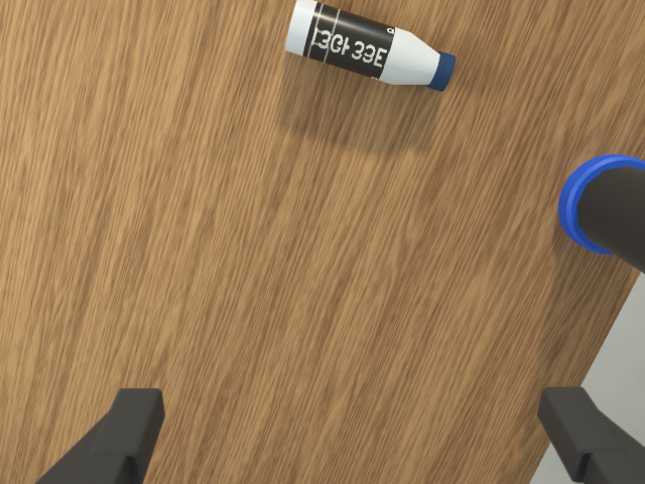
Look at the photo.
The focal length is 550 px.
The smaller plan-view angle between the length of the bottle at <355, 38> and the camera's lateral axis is 17 deg.
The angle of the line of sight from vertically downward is 16 deg.
